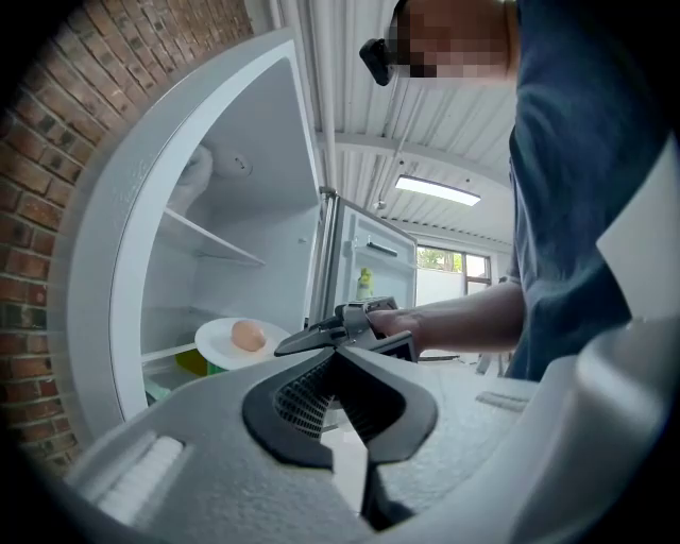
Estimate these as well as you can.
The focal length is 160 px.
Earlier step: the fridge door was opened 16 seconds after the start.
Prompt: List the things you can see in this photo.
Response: There is an open fridge, an egg on a white plate, gripper jaws, a person in a dark blue top, a brick wall, a ceiling light and a window.

Prompt: How long would a straight line from the plate @ <218, 345> to point <401, 149> be, in inches? Roughly is fine.
Response: 88

Prompt: From the camera's point of view, which is nearer: point <370, 255> or point <401, 149>?
Response: point <370, 255>

Prompt: How much greater is the camera distance to point <374, 189> than to point <270, 167>, in inches? Roughly is fine.
Response: 91

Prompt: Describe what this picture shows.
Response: A fisheye view past a gripper's black jaws shows a person reaching toward an open fridge in a room with a brick wall and a white ceiling.

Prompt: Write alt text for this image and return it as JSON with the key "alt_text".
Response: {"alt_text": "Wide-angle view from a gripper beside an open fridge, with a person in a dark blue top standing close by"}

Prompt: Which is nearest the camera out of point <359, 186> and the plate @ <218, 345>?
Response: plate @ <218, 345>

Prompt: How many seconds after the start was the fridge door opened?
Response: The fridge door was opened 16 seconds after the start.

